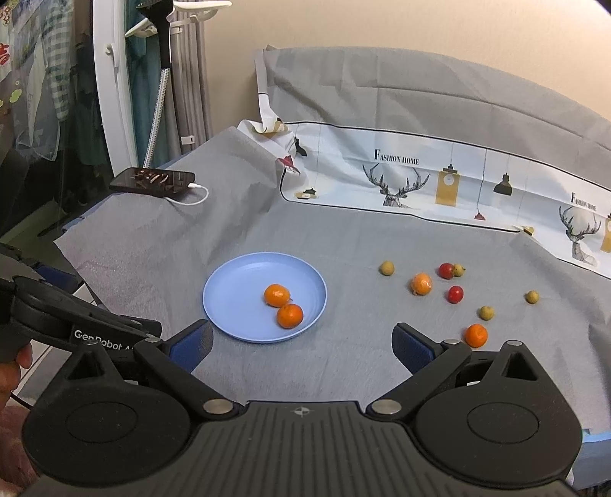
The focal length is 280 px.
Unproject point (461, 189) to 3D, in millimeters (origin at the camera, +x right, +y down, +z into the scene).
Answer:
(437, -188, 696)

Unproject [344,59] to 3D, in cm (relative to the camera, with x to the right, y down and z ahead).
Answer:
(11.4, -55.6, 66.2)

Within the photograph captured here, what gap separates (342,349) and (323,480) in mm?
379

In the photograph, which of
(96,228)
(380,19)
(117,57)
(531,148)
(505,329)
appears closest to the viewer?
(96,228)

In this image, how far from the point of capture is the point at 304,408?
0.189ft

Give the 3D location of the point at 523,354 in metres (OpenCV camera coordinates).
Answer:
(0.073, 0.033, 0.070)

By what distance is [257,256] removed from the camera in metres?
0.522

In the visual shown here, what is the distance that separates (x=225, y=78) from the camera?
97.5 centimetres

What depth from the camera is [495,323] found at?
1.376 feet

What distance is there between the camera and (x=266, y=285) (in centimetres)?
48.7

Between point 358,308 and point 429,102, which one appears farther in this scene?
point 429,102

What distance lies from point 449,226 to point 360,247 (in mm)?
254

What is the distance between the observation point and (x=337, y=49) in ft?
2.171

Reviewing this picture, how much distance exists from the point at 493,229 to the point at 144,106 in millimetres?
1208

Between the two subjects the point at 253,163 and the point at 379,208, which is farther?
the point at 379,208

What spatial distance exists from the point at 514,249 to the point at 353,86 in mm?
602

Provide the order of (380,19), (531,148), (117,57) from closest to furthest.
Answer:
1. (531,148)
2. (380,19)
3. (117,57)

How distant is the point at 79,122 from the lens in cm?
125.4

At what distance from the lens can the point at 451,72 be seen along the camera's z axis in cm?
57.3

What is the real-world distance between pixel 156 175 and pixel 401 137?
61.0cm

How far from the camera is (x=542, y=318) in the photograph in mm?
410

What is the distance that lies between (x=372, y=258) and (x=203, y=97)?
3.200 ft
